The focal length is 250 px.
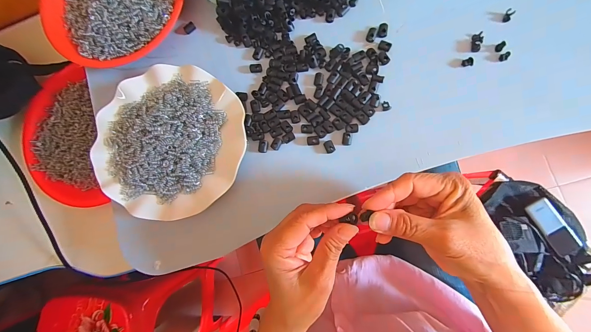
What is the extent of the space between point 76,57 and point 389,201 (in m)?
0.403

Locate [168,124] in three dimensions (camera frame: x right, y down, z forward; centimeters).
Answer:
(-14.9, -4.9, 29.5)

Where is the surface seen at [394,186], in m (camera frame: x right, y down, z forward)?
(0.084, 0.017, 0.212)

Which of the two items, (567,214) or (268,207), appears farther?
(567,214)

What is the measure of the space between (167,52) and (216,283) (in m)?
0.852

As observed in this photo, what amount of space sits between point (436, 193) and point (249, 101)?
0.757ft

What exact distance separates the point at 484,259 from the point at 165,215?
0.312m

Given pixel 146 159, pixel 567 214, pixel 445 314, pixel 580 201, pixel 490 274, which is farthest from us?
pixel 580 201

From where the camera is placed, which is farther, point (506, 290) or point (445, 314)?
point (445, 314)

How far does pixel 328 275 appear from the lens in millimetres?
211

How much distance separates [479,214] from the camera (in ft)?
0.660

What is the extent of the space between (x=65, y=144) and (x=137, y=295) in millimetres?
416

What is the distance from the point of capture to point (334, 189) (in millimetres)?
312

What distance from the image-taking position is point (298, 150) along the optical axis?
308 millimetres

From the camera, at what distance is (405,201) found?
0.238 m

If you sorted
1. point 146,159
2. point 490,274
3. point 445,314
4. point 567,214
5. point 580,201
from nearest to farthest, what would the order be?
point 490,274 < point 146,159 < point 445,314 < point 567,214 < point 580,201

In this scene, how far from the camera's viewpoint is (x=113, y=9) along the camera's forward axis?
1.028 feet

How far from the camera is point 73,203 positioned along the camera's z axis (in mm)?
385

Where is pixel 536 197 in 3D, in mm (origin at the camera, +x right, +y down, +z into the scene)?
(555, 73, 580)

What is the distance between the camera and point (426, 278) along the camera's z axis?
0.348m

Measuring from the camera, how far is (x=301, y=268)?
218 millimetres

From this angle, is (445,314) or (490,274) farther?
(445,314)

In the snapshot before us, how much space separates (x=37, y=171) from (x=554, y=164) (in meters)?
1.354
